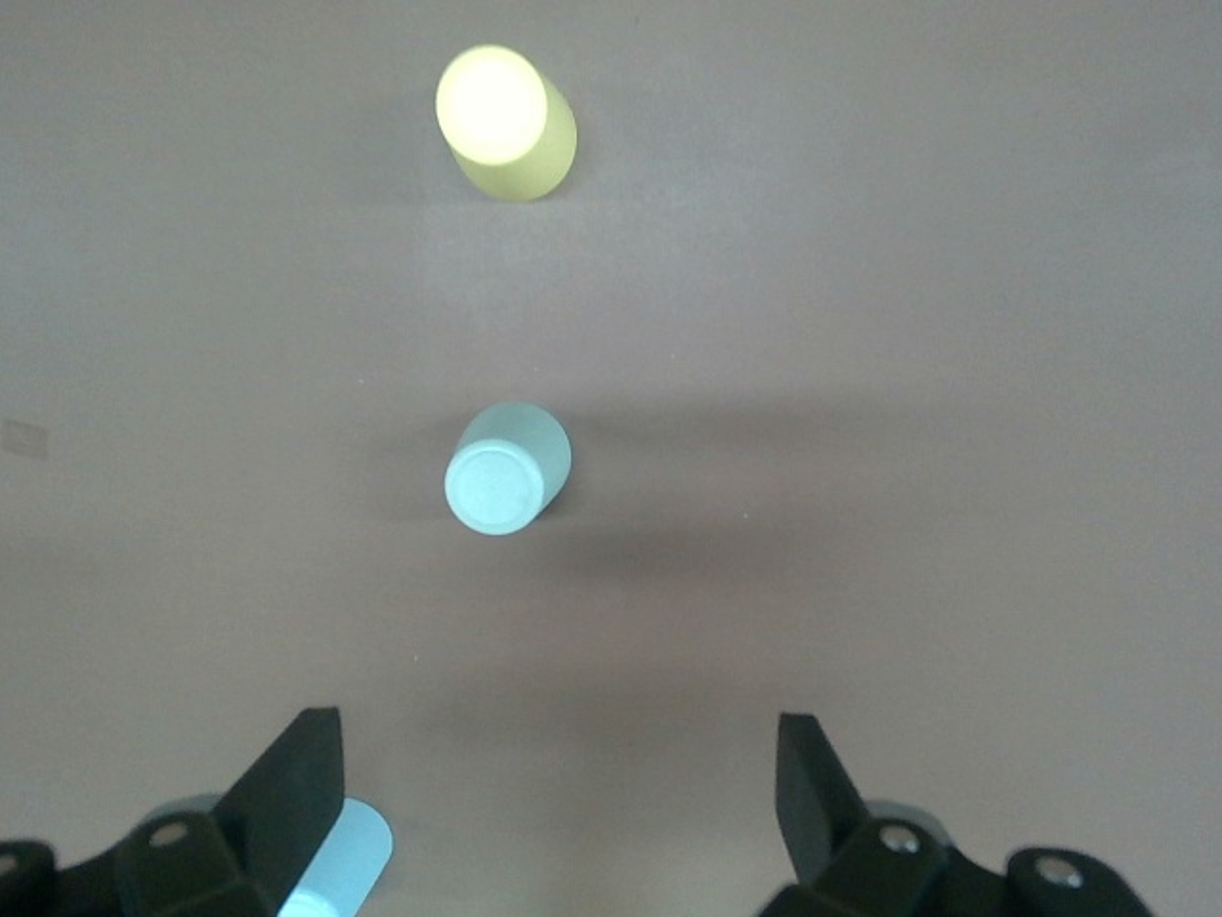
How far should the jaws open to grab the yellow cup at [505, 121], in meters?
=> It's about 0.063 m across.
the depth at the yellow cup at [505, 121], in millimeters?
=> 369 mm.
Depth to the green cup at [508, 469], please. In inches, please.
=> About 16.1 in from the camera.
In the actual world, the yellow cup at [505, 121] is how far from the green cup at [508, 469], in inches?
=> Around 7.1 in.
